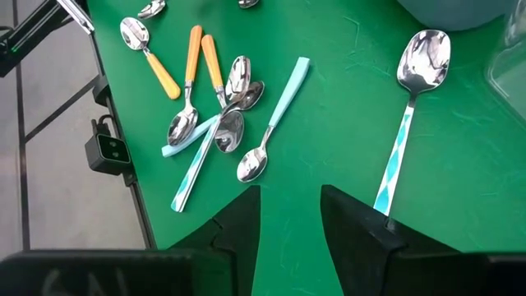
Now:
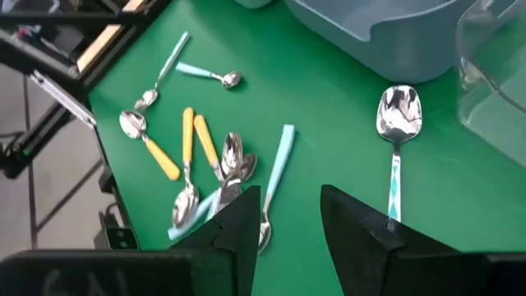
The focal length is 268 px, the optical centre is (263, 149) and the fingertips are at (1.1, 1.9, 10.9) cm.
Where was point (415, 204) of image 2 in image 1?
[418, 157]
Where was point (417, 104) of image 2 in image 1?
[446, 52]
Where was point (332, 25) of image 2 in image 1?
out of view
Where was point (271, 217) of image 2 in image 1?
[269, 148]
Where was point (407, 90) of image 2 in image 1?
[439, 37]
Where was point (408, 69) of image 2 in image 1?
[447, 14]
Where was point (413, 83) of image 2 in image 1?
[448, 30]
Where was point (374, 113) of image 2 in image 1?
[398, 56]
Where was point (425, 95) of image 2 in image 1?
[458, 45]
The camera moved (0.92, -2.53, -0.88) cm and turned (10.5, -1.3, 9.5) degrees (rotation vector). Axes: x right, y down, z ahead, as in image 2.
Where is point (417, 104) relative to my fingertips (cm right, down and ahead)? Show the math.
Same point in image 1: (446, 52)
Lens distortion: small
Corrected for the turn = (446, 52) rotated by (-10.5, 1.3, -9.5) degrees = (430, 76)
Shift in y = 76 - 104 = -28 px
Pixels from centre = 76 - 149 = -73 px
Depth = (focal length * move down - pixels from centre * move ahead) / shift = (268 * (-2.53) - (-73) * (-0.88)) / (-28) = (-678.04 - 64.24) / (-28) = -742.28 / (-28) = 26.5 cm
Right of the camera ~ 15.3 cm
Down from the camera ~ -4.6 cm
Offset = (right, down, depth) - fingertips = (15.3, -4.6, 26.5) - (1.1, 1.9, 10.9) = (14.2, -6.5, 15.6) cm
If I closed now, would that point be between the fingertips? no
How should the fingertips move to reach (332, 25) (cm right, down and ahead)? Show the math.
Same point in image 1: out of view, so can't triangulate
Estimated depth ~ 27.2 cm
Right of the camera = (x - centre x) * depth / focal length = (332 - 263) * 27.2 / 268 = 7.0 cm
Down from the camera = (y - centre y) * depth / focal length = (25 - 149) * 27.2 / 268 = -12.6 cm
Offset = (right, down, depth) - fingertips = (7.0, -12.6, 27.2) - (1.1, 1.9, 10.9) = (5.9, -14.5, 16.3) cm
If I closed now, would that point be between the fingertips? no
